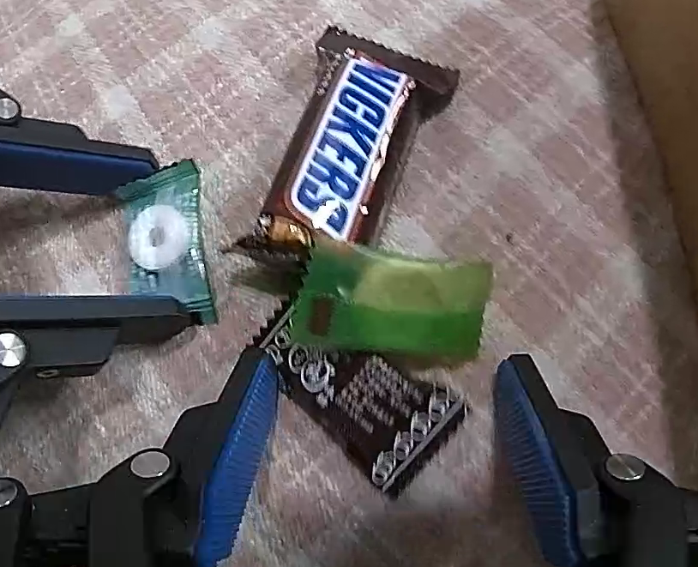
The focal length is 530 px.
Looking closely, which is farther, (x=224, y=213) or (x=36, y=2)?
(x=36, y=2)

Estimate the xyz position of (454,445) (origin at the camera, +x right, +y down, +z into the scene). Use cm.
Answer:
(2.5, 4.0, 12.3)

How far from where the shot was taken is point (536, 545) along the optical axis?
0.377 ft

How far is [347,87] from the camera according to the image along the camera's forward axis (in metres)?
0.126

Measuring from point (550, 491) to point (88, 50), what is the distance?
0.627 feet

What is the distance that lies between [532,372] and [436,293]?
27 millimetres

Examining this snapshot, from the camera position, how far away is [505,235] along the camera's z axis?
134 millimetres

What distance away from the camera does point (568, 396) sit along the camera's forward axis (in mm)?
123

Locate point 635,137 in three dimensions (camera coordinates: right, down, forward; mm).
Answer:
(86, -42, 138)

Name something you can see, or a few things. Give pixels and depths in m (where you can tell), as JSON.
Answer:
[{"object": "dark brown wrapper", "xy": [377, 418], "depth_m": 0.118}, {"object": "cardboard box", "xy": [686, 135], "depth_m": 0.111}, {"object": "green candy packet", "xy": [394, 306], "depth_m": 0.114}, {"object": "white ring mint", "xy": [160, 235]}]

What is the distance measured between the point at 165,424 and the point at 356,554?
58mm

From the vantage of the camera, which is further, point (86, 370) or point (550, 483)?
point (86, 370)

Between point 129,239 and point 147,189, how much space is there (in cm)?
1.6

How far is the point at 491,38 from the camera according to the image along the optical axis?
149mm

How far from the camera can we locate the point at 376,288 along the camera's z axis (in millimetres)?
113

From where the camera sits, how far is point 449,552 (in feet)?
0.383

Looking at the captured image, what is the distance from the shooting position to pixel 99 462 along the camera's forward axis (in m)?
0.125
